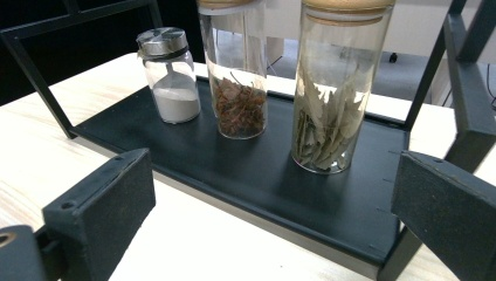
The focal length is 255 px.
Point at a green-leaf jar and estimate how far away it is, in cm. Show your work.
Position in the image: (335, 88)
Edge pixels: (296, 82), (371, 88)
Size in the image = √((371 − 296)² + (88 − 82)²) = 75 px
True size ≈ 6.1 cm
Depth = focal length × true size ÷ size in the image = 255 × 6.1 ÷ 75 = 20.7 cm
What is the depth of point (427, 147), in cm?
29.7
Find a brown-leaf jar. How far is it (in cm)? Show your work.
Position in the image: (236, 70)
Edge pixels: (207, 70), (266, 68)
Size in the image = √((266 − 207)² + (70 − 68)²) = 59 px
True size ≈ 6.2 cm
Depth = focal length × true size ÷ size in the image = 255 × 6.2 ÷ 59 = 26.8 cm
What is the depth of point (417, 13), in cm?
119.7
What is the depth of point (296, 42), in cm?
246.0
